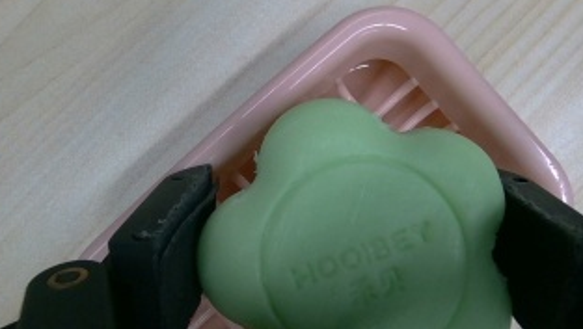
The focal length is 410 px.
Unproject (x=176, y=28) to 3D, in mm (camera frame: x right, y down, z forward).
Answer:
(-37, -44, 133)

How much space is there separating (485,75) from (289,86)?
74 millimetres

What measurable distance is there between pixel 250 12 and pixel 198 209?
3.09 inches

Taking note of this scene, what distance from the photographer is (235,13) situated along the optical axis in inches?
5.26

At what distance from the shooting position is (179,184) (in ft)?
0.28

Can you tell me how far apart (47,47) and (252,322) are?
11.2 cm

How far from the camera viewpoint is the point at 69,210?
0.13 metres

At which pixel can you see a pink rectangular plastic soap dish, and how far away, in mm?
(434, 65), 107 mm

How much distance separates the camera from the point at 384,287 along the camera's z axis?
0.07 metres

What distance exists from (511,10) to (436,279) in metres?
0.11

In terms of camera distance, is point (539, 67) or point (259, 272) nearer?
point (259, 272)

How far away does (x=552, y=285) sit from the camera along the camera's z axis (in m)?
0.07

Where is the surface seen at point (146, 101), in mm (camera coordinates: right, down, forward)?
(-47, -20, 132)

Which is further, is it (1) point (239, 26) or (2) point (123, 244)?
(1) point (239, 26)

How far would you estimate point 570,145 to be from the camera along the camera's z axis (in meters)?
0.14

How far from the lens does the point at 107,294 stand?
0.06 metres

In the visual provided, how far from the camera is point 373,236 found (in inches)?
2.87

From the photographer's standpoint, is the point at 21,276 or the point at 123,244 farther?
the point at 21,276
